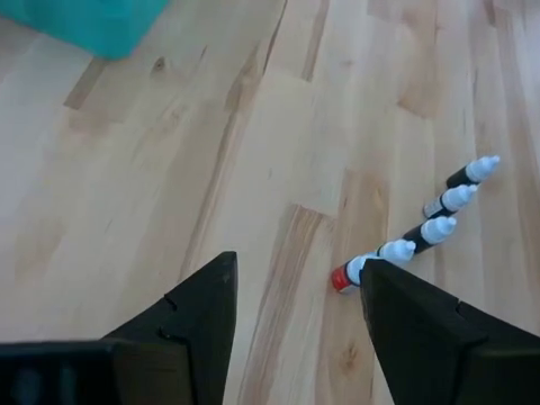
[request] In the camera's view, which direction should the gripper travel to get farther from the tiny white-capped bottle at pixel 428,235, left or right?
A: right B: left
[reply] B
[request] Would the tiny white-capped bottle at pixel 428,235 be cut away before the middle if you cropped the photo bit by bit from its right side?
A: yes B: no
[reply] A
